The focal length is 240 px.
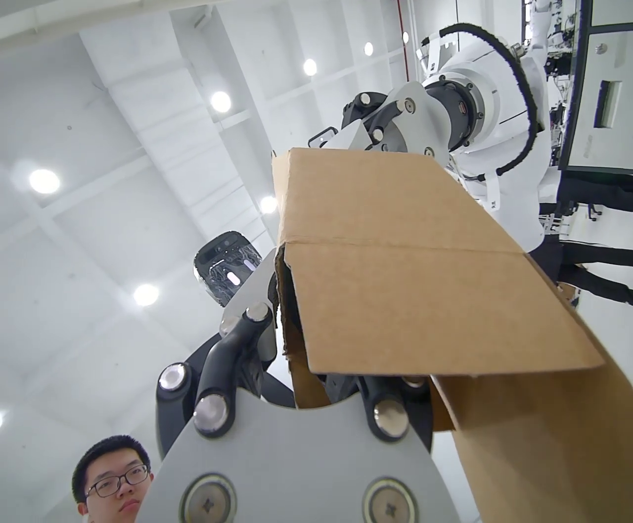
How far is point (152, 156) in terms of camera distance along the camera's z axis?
9.288ft

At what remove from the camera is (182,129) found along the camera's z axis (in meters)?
3.014

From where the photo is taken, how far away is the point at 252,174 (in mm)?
3947

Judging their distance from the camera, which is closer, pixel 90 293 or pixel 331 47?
pixel 90 293

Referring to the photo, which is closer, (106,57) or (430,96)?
(430,96)

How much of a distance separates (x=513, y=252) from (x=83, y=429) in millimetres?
4539

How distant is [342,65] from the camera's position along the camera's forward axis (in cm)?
465.6

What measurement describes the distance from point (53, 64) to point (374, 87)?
5368 mm

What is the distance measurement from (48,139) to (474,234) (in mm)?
3666

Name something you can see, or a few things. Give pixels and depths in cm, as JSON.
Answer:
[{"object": "carton wall", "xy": [410, 297], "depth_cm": 7.1}]

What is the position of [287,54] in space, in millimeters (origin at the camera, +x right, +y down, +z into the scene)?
(-267, -3552, 4065)

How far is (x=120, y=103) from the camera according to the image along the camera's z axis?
2581 mm

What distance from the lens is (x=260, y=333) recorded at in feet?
0.276

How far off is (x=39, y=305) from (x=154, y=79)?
2884 millimetres

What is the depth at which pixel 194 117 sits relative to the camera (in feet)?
10.151

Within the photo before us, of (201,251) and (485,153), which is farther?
(201,251)

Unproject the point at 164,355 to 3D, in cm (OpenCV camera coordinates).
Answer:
(-192.6, 141.5, 329.7)

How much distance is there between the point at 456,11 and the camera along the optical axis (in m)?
4.577
